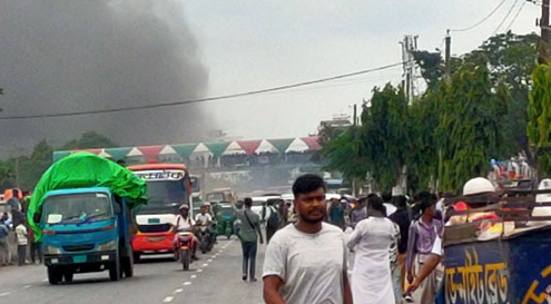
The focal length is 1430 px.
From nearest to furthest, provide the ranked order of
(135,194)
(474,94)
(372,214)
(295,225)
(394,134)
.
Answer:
(295,225)
(372,214)
(135,194)
(474,94)
(394,134)

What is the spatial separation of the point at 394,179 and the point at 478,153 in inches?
541

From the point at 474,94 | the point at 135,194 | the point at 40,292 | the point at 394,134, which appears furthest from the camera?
the point at 394,134

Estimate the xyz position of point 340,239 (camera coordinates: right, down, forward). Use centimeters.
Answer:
(38, 52, 843)

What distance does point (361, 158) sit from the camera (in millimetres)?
57990

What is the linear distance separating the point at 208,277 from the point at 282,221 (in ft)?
53.5

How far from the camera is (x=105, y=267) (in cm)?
3366

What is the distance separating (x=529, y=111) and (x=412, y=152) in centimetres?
1826

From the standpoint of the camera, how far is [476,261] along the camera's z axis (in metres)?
11.1

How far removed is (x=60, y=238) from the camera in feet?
106

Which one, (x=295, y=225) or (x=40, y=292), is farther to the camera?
(x=40, y=292)

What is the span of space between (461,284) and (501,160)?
1373 inches

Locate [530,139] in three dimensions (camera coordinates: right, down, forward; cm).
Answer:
(680, -33, 3828)

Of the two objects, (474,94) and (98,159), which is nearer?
(98,159)

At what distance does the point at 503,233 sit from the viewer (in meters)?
10.7

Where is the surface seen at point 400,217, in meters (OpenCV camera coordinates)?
(1.81, 0.95, 20.78)

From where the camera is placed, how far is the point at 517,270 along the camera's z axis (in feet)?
33.8

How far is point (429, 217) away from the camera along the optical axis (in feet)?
57.7

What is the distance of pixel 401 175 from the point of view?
188 feet

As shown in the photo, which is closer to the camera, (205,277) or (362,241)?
(362,241)

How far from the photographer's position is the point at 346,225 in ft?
144

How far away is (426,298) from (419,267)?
3086 mm

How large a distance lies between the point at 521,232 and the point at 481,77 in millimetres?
33518
